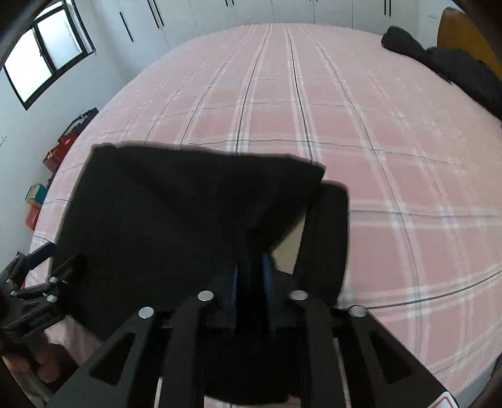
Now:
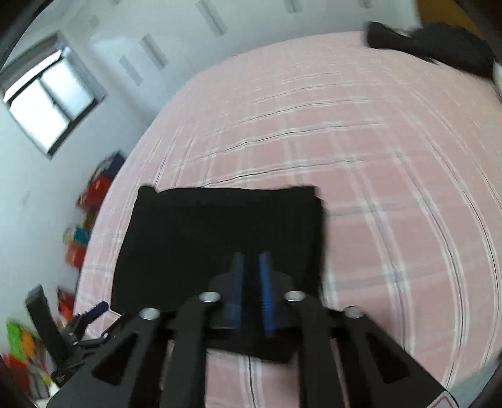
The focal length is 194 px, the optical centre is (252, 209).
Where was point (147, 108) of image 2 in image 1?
[135, 68]
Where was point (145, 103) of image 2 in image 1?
[134, 63]
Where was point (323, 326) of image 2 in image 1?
on the gripper
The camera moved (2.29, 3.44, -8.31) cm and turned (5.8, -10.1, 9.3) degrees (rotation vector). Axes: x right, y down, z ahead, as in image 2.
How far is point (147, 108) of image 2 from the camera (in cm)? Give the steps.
Same point in image 1: (135, 68)
Lens distortion: too large to triangulate
Depth ~ 223.3 cm
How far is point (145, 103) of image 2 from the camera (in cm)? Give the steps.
Same point in image 1: (134, 63)
Lens distortion: too large to triangulate
Depth ~ 216.8 cm
